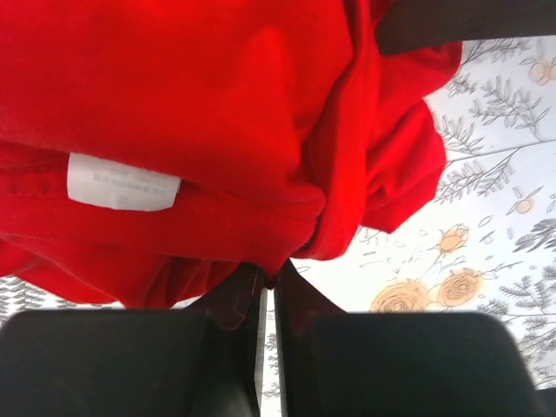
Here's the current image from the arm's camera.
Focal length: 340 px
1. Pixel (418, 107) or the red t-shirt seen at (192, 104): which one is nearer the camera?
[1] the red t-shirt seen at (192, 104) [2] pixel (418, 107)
1
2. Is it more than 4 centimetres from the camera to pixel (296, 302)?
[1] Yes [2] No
1
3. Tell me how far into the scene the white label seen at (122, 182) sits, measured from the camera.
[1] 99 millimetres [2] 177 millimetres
1
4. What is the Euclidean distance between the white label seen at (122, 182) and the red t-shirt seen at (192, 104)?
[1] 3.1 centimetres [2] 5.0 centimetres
1
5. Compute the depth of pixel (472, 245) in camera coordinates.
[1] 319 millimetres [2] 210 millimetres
2
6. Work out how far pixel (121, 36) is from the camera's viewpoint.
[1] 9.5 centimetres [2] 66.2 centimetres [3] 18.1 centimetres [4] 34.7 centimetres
1
